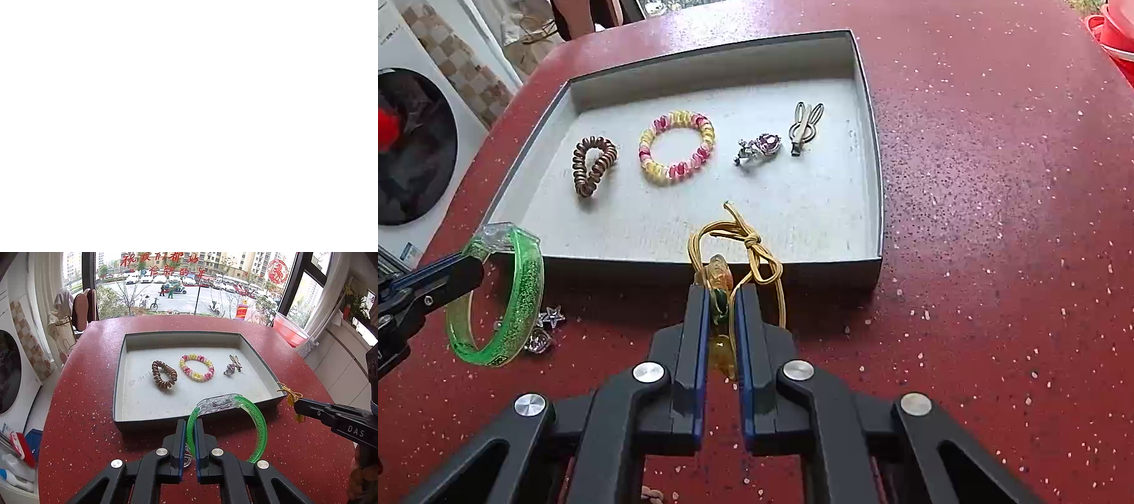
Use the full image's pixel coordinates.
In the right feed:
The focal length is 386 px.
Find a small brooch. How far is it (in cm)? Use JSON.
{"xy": [759, 147], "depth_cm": 26.5}
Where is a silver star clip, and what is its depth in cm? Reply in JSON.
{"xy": [553, 316], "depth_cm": 23.6}
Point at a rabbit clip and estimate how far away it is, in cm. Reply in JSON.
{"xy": [804, 124], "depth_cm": 27.2}
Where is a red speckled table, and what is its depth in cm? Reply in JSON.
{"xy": [1011, 212], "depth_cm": 18.7}
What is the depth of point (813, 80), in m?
0.305
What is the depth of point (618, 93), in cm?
37.1
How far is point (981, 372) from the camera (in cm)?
14.5
